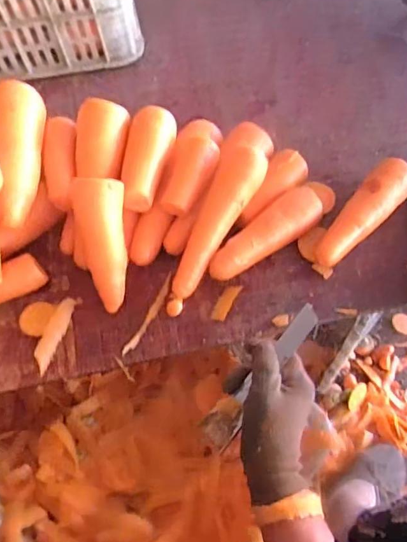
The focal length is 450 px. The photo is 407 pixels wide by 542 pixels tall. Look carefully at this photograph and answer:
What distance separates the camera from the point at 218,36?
2.544ft

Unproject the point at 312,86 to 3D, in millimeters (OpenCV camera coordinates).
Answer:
(168, -280, 699)

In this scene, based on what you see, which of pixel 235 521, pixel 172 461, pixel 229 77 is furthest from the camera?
pixel 229 77

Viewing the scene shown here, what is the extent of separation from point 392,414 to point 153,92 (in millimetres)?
655

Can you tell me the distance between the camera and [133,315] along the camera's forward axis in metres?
0.530

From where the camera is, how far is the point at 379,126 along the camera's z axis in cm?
65.6

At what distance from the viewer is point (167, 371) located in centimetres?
59.0

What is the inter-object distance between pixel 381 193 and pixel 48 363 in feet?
1.419

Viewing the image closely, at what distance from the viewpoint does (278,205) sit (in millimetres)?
535

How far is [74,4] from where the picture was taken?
26.81 inches

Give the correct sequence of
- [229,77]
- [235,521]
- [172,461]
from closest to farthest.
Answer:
[235,521] < [172,461] < [229,77]

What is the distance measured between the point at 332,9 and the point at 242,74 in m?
0.236

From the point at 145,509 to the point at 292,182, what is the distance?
0.436 m

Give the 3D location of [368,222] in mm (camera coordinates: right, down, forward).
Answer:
(198, -57, 527)

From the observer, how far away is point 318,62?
727 millimetres

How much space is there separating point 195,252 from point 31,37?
1.415 ft

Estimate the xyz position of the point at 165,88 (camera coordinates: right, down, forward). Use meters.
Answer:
(-0.054, -0.276, 0.719)

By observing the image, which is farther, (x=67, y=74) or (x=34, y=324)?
(x=67, y=74)

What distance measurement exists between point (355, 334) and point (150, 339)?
0.267m

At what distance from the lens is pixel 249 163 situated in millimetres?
520

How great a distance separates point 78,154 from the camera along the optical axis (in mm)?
551

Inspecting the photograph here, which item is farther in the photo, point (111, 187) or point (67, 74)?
point (67, 74)

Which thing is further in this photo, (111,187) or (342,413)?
(342,413)
